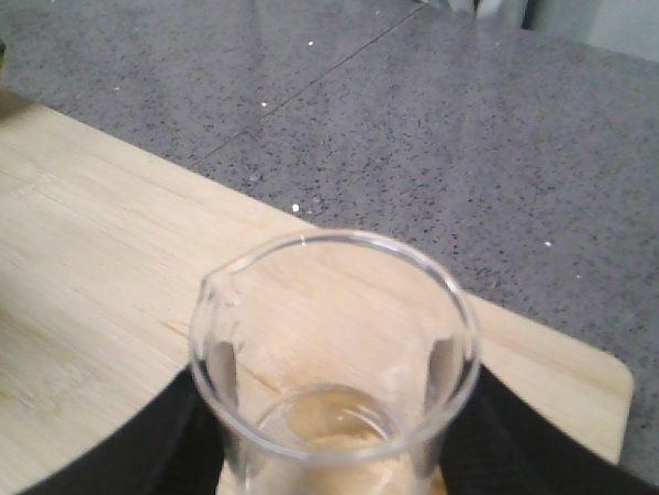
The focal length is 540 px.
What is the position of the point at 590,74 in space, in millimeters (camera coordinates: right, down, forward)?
(187, -124, 383)

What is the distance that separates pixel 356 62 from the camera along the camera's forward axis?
0.383 metres

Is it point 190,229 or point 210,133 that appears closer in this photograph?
point 190,229

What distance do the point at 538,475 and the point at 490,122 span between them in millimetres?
289

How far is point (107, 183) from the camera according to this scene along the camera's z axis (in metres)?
0.240

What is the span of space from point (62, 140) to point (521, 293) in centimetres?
22.4

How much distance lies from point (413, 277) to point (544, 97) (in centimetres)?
29.3

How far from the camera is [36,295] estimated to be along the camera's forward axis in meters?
0.192

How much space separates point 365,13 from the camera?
17.77 inches

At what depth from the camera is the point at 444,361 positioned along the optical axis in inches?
4.18

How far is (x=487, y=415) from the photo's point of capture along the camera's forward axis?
86 millimetres

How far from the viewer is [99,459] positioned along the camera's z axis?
75 mm

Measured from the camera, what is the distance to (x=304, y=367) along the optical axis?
0.139 metres

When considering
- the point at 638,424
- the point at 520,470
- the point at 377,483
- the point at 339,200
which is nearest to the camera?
the point at 520,470

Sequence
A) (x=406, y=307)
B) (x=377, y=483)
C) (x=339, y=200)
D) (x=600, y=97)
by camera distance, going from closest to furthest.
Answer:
(x=377, y=483), (x=406, y=307), (x=339, y=200), (x=600, y=97)

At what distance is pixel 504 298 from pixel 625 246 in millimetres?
73

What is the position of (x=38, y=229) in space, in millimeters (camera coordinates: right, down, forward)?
(-115, -7, 217)

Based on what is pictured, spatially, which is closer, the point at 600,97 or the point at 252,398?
the point at 252,398

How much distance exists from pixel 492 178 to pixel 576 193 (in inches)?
1.67

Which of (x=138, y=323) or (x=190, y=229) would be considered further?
(x=190, y=229)

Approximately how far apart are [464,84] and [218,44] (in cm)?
18.0

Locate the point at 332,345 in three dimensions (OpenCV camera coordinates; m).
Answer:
(0.001, 0.025, 0.137)

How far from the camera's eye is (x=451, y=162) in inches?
11.62
